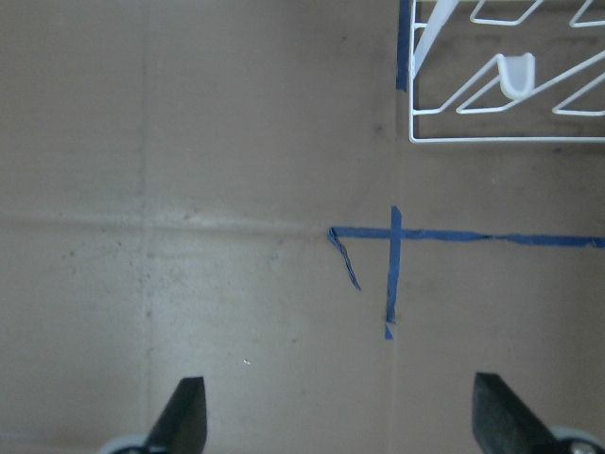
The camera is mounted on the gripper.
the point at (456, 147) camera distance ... 41.2 centimetres
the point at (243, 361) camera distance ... 44.3 centimetres
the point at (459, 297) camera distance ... 41.9 centimetres
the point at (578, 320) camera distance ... 40.9 centimetres
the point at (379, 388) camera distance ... 43.1 centimetres
